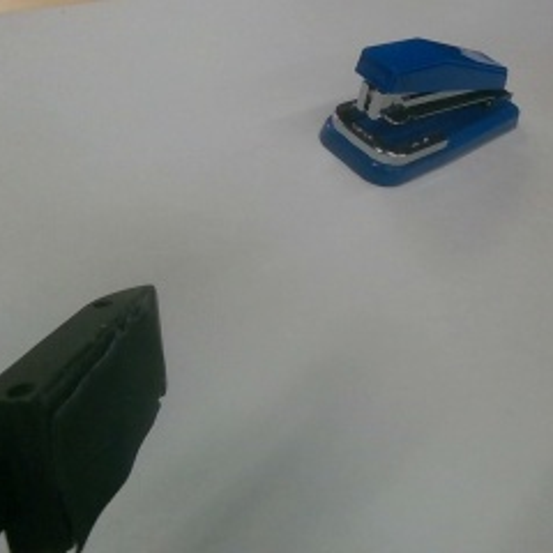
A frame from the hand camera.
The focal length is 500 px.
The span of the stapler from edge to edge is 7 centimeters.
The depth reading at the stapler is 27 centimeters.
